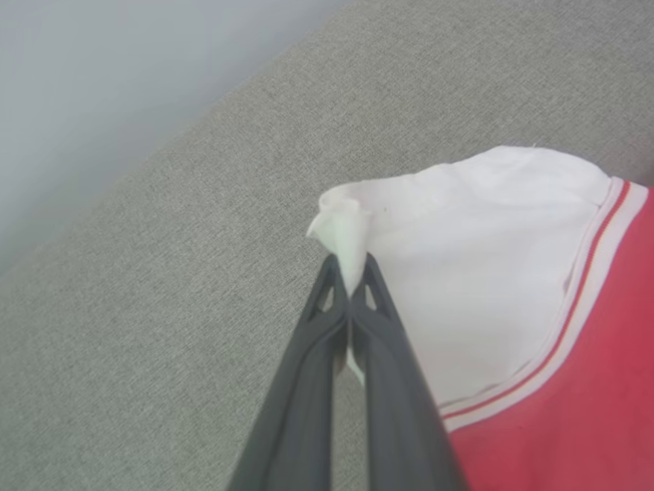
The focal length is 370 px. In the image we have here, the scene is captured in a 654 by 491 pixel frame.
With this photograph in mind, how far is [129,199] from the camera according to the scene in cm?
27.0

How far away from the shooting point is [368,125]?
0.752ft

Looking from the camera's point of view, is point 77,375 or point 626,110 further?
point 77,375

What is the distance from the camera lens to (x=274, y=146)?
24.6cm

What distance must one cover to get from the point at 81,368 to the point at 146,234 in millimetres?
88

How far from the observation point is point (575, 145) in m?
0.191

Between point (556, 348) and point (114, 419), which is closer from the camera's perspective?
point (556, 348)

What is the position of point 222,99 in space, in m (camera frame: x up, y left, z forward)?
(0.109, 0.078, 0.279)

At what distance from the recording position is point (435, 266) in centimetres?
16.9

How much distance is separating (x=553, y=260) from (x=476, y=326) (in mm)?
50

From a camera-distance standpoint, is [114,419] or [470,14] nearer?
[114,419]

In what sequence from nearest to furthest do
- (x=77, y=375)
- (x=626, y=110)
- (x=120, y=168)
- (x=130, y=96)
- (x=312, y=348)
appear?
(x=312, y=348), (x=626, y=110), (x=77, y=375), (x=130, y=96), (x=120, y=168)

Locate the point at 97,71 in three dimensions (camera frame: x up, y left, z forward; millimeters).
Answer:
(154, 202, 332)

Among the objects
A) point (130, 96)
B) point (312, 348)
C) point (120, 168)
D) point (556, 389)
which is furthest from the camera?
point (120, 168)

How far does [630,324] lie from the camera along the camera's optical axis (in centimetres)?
15.8

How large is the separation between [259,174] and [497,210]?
0.147 m

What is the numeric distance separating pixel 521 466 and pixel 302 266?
0.476 feet

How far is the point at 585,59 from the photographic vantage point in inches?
8.06

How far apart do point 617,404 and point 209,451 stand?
0.200m

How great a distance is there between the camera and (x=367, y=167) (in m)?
0.220

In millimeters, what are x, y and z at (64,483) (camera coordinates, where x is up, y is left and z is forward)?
(-132, 145, 211)

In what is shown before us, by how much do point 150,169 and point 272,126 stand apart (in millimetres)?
97

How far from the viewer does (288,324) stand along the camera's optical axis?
203 mm
